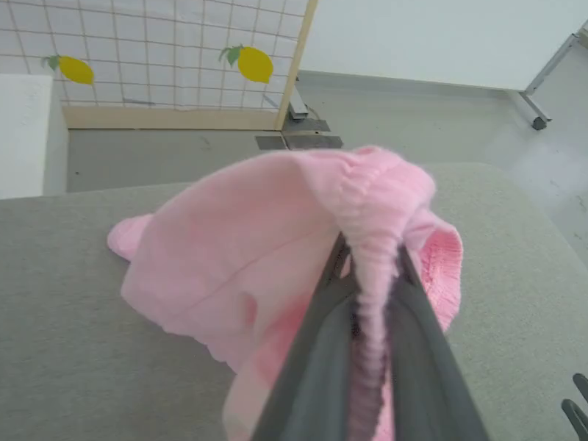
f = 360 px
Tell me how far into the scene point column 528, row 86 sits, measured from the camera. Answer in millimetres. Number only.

1310

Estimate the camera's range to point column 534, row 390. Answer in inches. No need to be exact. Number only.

13

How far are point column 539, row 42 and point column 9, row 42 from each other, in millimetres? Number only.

1442

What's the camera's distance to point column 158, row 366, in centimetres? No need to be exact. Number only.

28

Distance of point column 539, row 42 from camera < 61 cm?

no

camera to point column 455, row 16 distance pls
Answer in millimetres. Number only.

967

